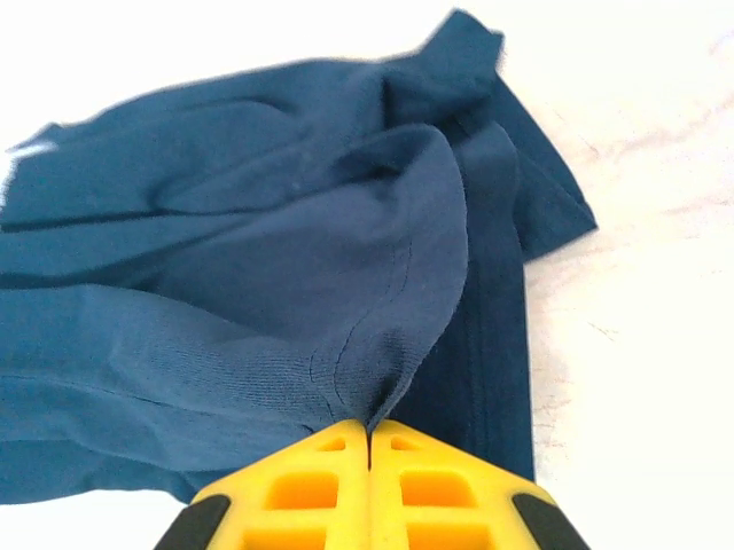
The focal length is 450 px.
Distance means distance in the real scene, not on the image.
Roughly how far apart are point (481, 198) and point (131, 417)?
184 millimetres

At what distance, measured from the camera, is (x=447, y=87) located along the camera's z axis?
188mm

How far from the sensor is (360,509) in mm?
60

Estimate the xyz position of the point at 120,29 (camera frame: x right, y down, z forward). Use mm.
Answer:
(-146, -150, 271)

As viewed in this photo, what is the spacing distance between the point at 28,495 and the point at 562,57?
0.34 meters

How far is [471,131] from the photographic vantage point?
190 millimetres

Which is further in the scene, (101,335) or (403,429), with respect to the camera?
(101,335)

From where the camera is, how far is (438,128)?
0.20 meters

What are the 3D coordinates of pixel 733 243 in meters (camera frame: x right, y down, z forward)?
(0.142, -0.013, 0.170)

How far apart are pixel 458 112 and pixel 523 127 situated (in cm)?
2.8

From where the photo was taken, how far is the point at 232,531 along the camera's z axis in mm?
56

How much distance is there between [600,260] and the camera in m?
0.18

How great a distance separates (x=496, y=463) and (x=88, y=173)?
0.781 feet

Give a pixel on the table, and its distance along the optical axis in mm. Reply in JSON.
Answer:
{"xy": [642, 287], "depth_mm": 178}

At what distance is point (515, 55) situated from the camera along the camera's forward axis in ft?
0.65

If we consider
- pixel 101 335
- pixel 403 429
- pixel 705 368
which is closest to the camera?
pixel 403 429

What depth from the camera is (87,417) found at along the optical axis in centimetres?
21.5

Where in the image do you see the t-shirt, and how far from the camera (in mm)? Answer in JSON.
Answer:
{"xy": [229, 264], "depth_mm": 205}
